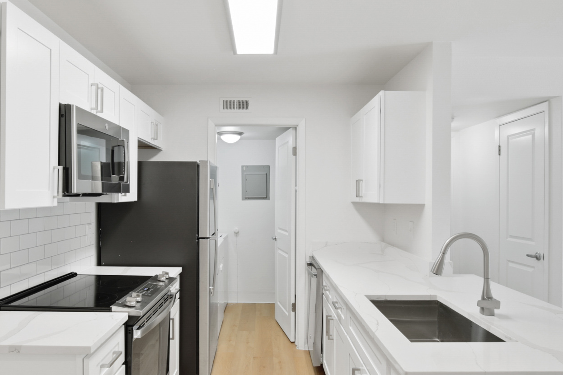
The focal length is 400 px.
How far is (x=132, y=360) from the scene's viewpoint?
182cm

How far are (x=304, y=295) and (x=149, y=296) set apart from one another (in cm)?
208

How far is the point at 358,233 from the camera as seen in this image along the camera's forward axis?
12.7ft

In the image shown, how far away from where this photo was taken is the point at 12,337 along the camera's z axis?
57.0 inches

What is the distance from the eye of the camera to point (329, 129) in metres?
3.91

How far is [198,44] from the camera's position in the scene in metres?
2.75

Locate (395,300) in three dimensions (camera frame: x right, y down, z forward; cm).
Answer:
(63, 64, 228)

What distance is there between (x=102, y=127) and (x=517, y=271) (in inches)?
144

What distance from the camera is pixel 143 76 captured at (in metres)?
3.51

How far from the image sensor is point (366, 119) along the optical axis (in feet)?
10.9

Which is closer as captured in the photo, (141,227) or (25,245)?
(25,245)

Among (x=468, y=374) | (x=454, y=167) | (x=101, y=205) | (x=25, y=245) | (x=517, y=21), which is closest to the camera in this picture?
(x=468, y=374)

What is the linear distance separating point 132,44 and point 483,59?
269 centimetres

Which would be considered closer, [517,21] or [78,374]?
[78,374]

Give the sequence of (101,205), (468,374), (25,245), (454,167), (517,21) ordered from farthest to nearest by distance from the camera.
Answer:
(454,167) → (101,205) → (517,21) → (25,245) → (468,374)

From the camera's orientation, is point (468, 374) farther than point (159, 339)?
No

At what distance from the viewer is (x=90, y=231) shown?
285 centimetres

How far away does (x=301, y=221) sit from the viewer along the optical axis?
3.83 m

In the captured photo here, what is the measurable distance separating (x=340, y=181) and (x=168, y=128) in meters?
1.74

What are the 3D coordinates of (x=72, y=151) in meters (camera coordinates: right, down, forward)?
(-0.98, -0.17, 1.81)

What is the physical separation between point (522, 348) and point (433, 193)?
4.79ft

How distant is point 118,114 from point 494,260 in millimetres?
3757

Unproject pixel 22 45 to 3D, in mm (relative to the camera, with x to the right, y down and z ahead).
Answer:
(-1016, -553, 1502)
